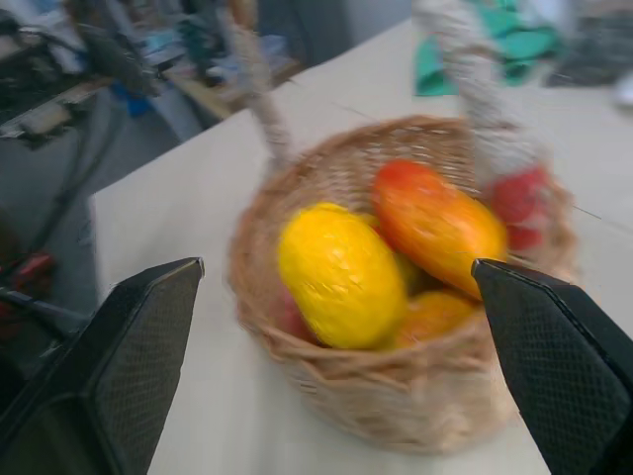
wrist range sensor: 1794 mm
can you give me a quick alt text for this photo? a gripper's two dark fingers reach toward a woven basket of colorful fruit on a pale table.
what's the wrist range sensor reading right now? the wrist range sensor reads 1794 mm.
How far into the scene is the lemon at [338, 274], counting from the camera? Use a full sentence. Along the camera's viewing axis, the lemon at [338, 274] is 19.0 centimeters out.
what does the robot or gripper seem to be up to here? probably reaching for something to grasp
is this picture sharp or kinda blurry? it's pretty blurry, with soft edges across most of the scene.
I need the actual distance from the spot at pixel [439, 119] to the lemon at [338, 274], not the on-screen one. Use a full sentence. The straight-line distance between the spot at pixel [439, 119] and the lemon at [338, 274] is 15.1 centimeters.
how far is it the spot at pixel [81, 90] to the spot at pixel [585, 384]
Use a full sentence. Taking depth into account, the spot at pixel [81, 90] and the spot at pixel [585, 384] are 24.5 centimeters apart.
